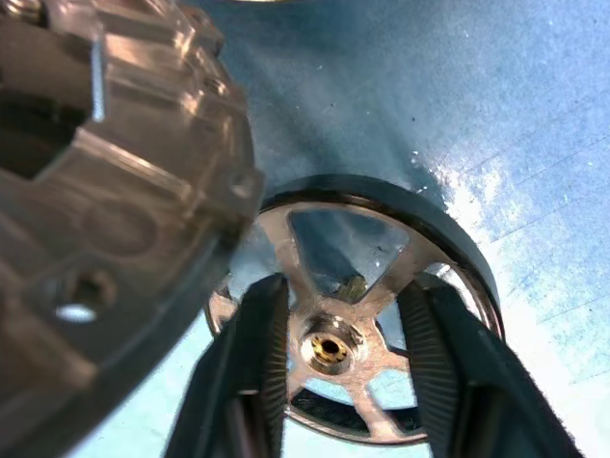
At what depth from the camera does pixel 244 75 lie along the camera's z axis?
9.9cm

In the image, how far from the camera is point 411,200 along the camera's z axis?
8.8cm

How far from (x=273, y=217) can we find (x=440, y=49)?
0.188ft

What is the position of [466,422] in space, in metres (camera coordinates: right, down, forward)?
(0.027, 0.032, 0.062)

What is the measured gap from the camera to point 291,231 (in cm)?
9.7

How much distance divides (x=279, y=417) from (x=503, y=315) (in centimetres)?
9.0

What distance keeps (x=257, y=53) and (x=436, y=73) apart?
45 millimetres

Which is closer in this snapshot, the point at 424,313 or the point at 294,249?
the point at 424,313

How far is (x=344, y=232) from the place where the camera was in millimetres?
117

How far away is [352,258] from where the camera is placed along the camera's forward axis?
0.121 metres

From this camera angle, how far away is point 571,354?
0.131m

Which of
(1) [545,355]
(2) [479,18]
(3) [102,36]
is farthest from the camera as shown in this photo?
(1) [545,355]

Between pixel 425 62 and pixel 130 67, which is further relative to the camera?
pixel 425 62

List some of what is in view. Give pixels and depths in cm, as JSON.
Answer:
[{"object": "spoked rotor", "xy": [354, 326], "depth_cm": 9.8}]

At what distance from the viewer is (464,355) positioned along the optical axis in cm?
6.4

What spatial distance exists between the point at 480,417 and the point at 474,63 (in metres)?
0.078

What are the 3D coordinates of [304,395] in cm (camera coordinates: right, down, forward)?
(0.0, 5.6, 12.5)

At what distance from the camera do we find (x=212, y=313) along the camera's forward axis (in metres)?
0.115
